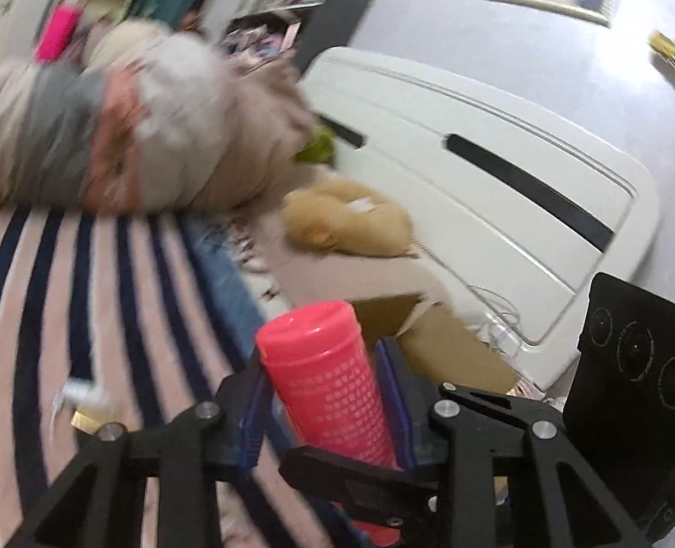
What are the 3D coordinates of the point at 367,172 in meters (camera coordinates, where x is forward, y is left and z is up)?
(1.043, -0.099, 0.326)

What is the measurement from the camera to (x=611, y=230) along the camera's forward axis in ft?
1.788

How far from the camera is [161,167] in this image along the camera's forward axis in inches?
19.96

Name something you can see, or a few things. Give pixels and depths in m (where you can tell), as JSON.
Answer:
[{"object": "white cabinet", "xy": [491, 196], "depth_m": 0.757}, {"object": "striped rug", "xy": [29, 305]}, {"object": "pink bottle", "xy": [328, 381], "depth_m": 0.095}]

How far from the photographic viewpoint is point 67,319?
30.6 cm

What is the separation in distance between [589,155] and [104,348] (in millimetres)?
972

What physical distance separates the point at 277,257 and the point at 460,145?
0.588 m

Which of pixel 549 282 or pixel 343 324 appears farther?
pixel 549 282

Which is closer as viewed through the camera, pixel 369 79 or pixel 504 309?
pixel 504 309

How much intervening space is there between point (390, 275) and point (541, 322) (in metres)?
0.382

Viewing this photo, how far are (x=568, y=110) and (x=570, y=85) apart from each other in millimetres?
90

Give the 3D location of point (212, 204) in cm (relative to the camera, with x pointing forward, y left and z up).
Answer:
(67.6, 27.1, 14.9)

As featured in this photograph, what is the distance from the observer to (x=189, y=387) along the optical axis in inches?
13.30

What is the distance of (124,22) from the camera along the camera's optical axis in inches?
50.27

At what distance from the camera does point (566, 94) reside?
695 mm

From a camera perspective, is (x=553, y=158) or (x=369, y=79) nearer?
(x=553, y=158)

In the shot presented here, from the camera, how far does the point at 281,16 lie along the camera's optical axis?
1437mm

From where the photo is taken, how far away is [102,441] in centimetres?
6.0
